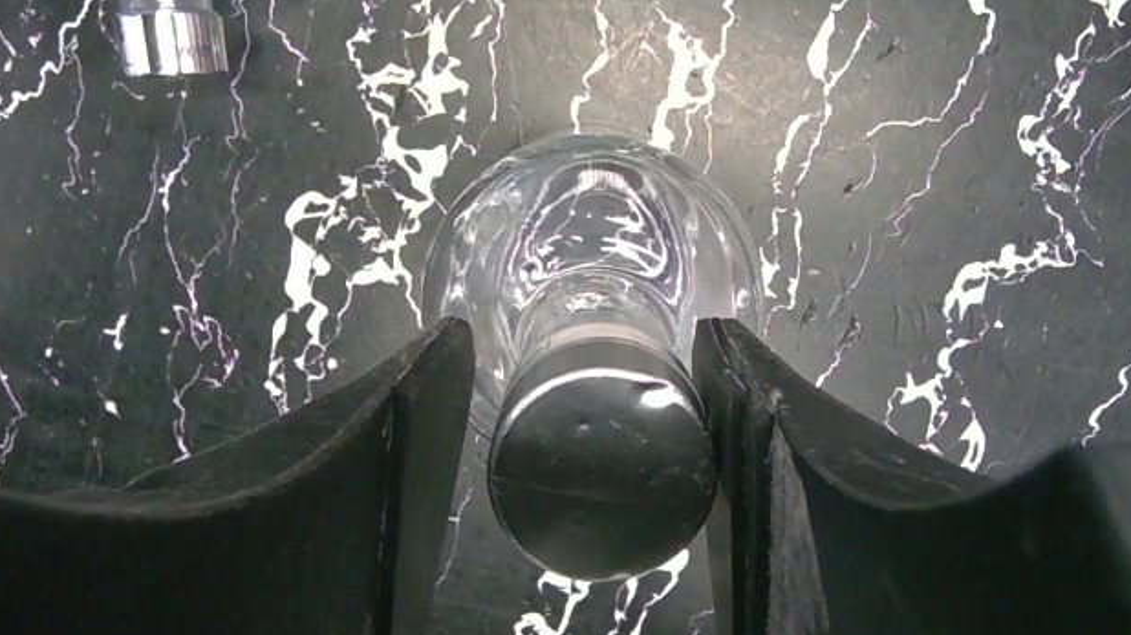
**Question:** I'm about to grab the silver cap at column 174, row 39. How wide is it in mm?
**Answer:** 22

